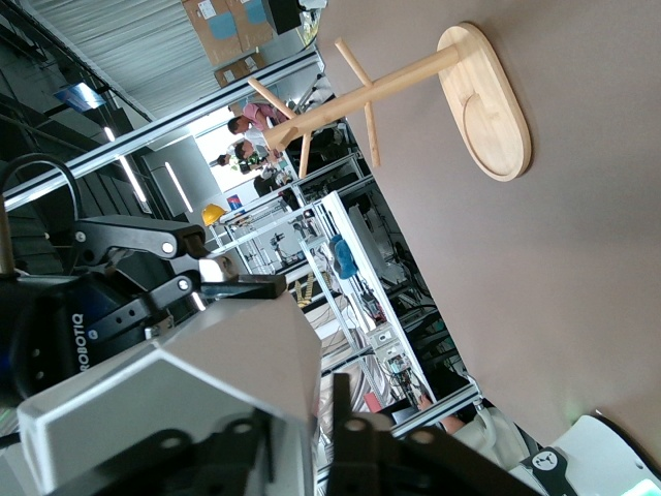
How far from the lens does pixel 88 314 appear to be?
0.223m

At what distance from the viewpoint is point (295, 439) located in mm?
128

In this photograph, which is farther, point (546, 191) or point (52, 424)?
point (546, 191)

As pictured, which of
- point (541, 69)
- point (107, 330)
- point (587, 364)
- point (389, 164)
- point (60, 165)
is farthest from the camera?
point (389, 164)

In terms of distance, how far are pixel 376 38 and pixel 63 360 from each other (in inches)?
30.69

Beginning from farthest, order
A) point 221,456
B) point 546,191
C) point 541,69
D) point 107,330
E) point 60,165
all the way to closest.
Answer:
1. point 546,191
2. point 541,69
3. point 60,165
4. point 107,330
5. point 221,456

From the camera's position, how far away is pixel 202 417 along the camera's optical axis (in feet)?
0.461

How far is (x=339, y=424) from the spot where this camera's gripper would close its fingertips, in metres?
0.047

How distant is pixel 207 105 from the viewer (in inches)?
46.71

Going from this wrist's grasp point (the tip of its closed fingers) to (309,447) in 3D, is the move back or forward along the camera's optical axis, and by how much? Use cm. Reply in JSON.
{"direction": "back", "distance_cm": 3.4}

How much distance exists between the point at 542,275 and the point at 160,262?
0.578 metres

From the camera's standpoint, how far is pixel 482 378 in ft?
3.951

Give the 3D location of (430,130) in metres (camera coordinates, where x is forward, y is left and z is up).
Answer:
(0.757, -0.184, 0.226)

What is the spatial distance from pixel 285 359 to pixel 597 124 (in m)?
0.415

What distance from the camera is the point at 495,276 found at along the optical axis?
2.601 ft

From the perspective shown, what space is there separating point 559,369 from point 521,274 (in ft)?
0.645

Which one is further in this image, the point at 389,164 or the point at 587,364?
the point at 389,164

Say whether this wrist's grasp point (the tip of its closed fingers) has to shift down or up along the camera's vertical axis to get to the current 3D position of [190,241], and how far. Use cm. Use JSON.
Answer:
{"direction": "up", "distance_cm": 6.4}

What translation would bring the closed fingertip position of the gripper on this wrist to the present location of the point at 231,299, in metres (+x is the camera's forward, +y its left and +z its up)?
(0.040, 0.041, 0.035)

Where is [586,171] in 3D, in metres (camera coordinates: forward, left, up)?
(0.445, -0.284, 0.088)

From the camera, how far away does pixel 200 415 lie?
0.140 m

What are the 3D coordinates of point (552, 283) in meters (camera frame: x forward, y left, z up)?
(0.615, -0.339, -0.053)

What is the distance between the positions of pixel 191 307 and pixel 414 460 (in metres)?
0.172

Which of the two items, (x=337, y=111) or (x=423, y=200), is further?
(x=423, y=200)

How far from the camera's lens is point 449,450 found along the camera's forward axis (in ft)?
0.340

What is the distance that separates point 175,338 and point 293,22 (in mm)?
1119

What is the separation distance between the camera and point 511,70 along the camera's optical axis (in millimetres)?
481
